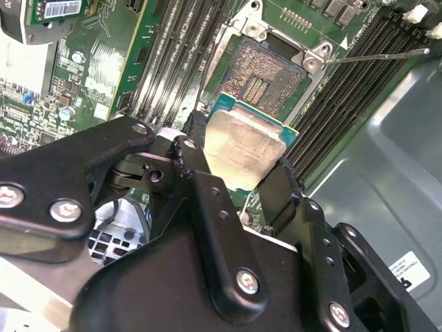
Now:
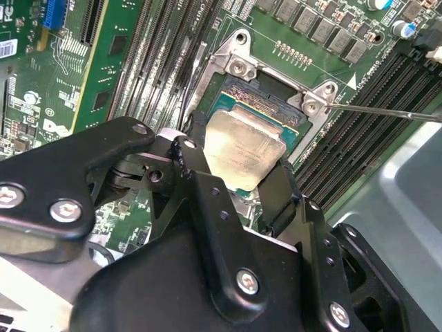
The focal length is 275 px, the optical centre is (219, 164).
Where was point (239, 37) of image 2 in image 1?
[253, 4]
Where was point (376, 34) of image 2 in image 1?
[363, 1]
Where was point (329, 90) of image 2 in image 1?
[325, 50]
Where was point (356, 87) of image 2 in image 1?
[347, 47]
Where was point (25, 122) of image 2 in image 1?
[69, 79]
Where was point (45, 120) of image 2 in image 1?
[87, 78]
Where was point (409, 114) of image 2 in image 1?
[387, 56]
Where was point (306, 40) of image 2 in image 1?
[307, 7]
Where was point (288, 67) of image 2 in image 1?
[292, 30]
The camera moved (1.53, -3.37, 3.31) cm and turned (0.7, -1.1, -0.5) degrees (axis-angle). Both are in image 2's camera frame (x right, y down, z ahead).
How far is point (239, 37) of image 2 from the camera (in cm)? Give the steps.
Match in image 1: (253, 4)
Lens distortion: small
Without the rotation = (253, 4) rotated by (-0.7, 1.1, 0.5) degrees = (259, 8)
Shift in y = 8 - 37 = -29 px
Pixels from centre = 8 - 164 = -156 px
Depth = (focal length × move down - pixels from centre × move ahead) / shift = (275 × (-3.37) - (-156) × 3.31) / (-29) = (-926.75 - (-516.36)) / (-29) = -410.39 / (-29) = 14.2 cm
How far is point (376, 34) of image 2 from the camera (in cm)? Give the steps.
Match in image 1: (363, 1)
Lens distortion: small
Without the rotation = (363, 1) rotated by (-0.7, 1.1, 0.5) degrees = (370, 5)
Shift in y = 5 - 34 = -29 px
Pixels from centre = 5 - 164 = -159 px
Depth = (focal length × move down - pixels from centre × move ahead) / shift = (275 × (-3.37) - (-159) × 3.31) / (-29) = (-926.75 - (-526.29)) / (-29) = -400.46 / (-29) = 13.8 cm
